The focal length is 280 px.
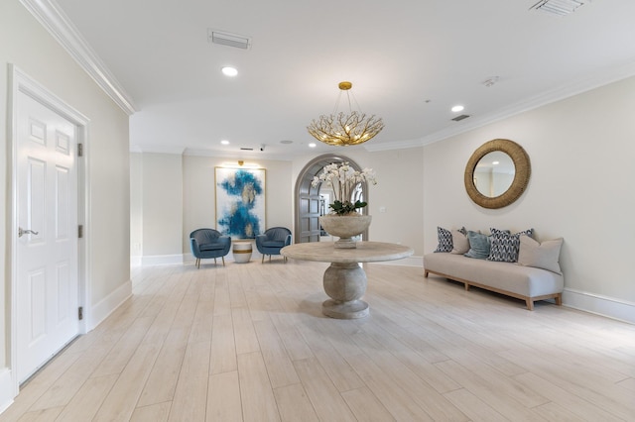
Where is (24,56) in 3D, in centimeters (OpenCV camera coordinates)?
(-194, -102, 184)

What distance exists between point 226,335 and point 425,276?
3.52 metres

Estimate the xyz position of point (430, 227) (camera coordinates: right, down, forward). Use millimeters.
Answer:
(2251, 327, 5574)

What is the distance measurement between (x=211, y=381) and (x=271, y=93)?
3.07 m

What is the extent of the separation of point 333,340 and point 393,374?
67 cm

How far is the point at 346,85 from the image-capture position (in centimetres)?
320

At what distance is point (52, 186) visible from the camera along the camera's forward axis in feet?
7.36

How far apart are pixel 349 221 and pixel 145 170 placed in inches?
205

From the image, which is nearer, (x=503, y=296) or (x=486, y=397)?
(x=486, y=397)

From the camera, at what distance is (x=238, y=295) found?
3879 mm

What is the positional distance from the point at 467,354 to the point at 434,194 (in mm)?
3730

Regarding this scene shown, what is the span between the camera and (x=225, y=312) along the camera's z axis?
3.22 m

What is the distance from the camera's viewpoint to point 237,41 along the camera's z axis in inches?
93.8

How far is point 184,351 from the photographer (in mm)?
2307

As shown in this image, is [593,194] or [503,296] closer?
[593,194]

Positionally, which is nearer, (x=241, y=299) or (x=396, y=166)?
(x=241, y=299)

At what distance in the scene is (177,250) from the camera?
6230mm

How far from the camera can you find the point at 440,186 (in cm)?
534

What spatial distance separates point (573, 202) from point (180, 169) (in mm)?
6894

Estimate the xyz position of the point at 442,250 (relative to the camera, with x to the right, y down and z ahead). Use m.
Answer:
(2.18, 0.69, 4.88)

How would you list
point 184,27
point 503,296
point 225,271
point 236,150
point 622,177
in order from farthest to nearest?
point 236,150, point 225,271, point 503,296, point 622,177, point 184,27

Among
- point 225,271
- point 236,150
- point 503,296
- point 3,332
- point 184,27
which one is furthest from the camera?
point 236,150

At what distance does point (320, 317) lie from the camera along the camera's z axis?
3029 mm
